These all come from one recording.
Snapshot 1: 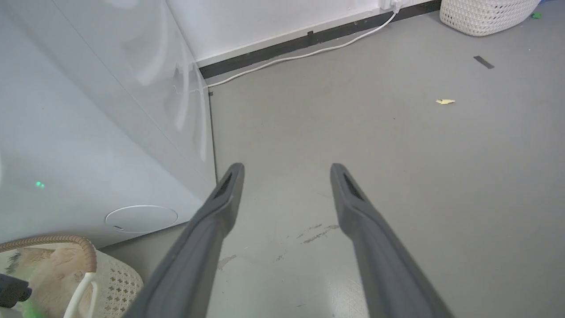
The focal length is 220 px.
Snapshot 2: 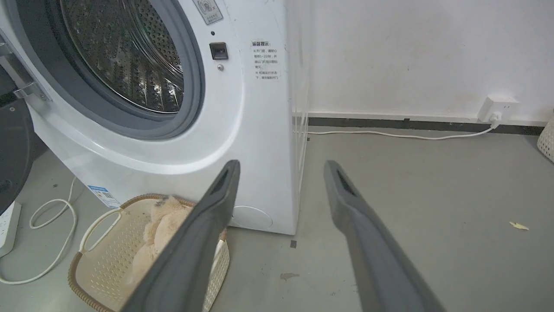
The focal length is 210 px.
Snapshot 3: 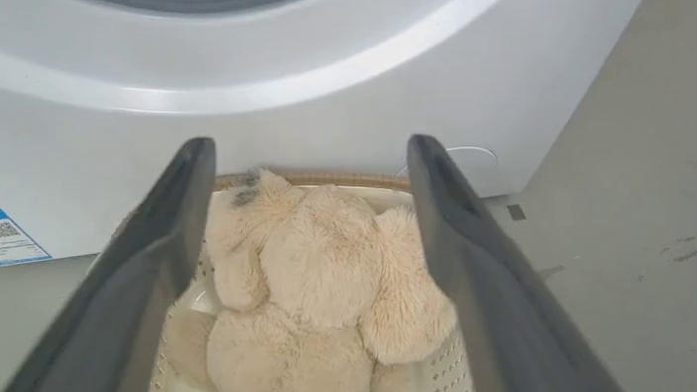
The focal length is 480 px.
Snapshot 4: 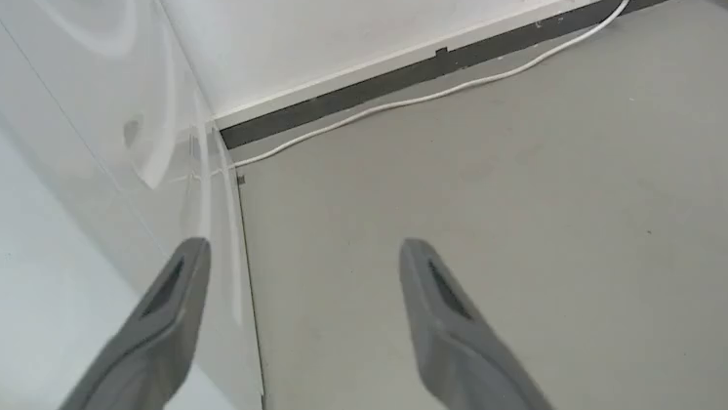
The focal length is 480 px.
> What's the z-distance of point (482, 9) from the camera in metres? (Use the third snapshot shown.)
0.320 m
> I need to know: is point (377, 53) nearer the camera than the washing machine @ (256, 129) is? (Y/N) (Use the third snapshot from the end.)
N
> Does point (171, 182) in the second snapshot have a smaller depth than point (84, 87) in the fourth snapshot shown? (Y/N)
N
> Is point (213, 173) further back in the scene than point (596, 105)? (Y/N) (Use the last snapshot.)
N
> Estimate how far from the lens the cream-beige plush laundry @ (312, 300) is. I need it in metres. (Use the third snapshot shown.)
0.386 m
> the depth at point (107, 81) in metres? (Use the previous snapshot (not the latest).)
0.334 m
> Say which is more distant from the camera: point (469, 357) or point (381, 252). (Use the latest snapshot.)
point (381, 252)
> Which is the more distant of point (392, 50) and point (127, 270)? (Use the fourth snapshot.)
point (392, 50)
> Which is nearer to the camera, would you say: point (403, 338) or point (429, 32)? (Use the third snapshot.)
point (429, 32)
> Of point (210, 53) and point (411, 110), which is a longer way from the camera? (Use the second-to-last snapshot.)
point (411, 110)
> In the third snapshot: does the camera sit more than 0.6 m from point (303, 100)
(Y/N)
N
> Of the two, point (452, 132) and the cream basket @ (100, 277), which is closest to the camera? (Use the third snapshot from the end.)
the cream basket @ (100, 277)
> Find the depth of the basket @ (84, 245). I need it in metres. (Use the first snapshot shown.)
0.298 m
